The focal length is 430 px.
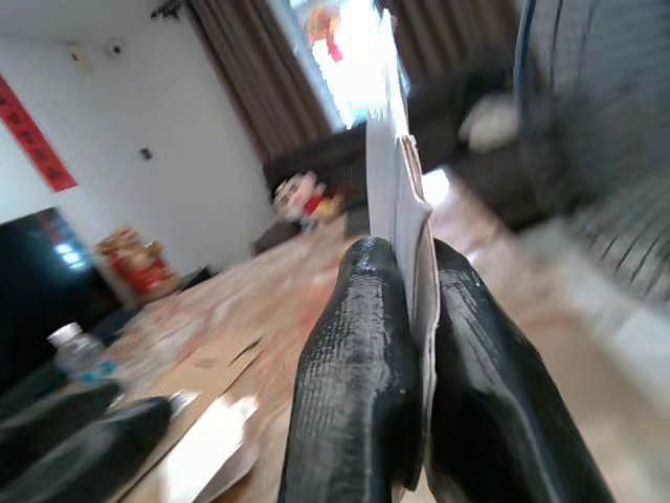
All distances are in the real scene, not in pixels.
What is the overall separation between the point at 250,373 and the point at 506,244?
0.309m

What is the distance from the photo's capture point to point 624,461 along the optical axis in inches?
7.69

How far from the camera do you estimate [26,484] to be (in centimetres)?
15.5

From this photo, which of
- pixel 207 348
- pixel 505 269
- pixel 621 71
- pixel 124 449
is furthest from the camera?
pixel 207 348

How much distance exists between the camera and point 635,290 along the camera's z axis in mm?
235

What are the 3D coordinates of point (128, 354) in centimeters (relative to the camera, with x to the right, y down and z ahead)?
(-37.9, 19.4, 77.9)

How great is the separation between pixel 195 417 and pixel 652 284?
401 mm

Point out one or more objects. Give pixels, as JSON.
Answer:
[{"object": "thin white panel", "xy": [395, 157]}]

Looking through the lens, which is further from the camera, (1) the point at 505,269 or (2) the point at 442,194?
(2) the point at 442,194

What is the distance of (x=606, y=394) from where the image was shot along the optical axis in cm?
23.1

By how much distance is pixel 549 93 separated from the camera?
234 millimetres

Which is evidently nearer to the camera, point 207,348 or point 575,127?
point 575,127

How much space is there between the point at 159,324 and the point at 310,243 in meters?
0.356

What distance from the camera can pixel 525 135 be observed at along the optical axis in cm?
25.8

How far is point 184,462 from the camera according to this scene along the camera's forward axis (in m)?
0.327

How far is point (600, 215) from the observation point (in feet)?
0.766

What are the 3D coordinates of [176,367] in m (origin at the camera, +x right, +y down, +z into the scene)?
(-0.210, 0.157, 0.564)

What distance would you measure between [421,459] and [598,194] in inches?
8.93
